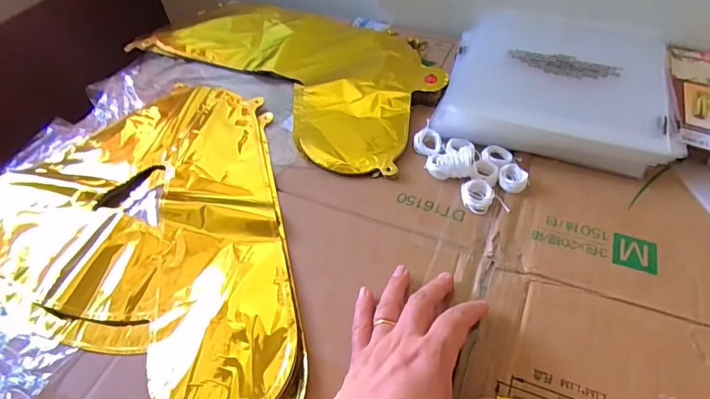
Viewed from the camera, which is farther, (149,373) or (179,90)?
(179,90)

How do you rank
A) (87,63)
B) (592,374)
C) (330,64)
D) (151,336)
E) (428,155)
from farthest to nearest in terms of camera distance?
1. (87,63)
2. (330,64)
3. (428,155)
4. (151,336)
5. (592,374)

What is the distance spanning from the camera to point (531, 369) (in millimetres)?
321

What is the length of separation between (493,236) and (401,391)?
0.182 metres

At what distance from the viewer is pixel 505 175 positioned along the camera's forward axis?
0.431 metres

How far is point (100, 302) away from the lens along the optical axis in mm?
378

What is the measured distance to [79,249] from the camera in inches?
16.17

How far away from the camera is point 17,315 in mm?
387

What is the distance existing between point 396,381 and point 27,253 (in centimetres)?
36.7

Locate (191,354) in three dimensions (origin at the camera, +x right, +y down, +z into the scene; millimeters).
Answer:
(-119, 113, 336)

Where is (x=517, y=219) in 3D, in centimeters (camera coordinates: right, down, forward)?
(14.6, 1.7, 40.4)

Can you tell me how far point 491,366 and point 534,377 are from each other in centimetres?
3.0

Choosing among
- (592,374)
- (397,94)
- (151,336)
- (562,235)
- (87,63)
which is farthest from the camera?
(87,63)

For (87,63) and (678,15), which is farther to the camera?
(87,63)

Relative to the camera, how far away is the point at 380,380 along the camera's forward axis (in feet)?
0.882

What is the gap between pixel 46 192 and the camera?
0.459 meters

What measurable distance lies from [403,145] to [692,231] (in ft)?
0.873

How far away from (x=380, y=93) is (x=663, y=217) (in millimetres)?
305

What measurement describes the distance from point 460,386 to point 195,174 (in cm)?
31.5

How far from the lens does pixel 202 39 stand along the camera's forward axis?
2.107 ft

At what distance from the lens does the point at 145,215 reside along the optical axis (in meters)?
0.433

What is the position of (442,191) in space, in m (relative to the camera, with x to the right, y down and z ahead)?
(0.083, -0.008, 0.431)

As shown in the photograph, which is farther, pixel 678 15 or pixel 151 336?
pixel 678 15
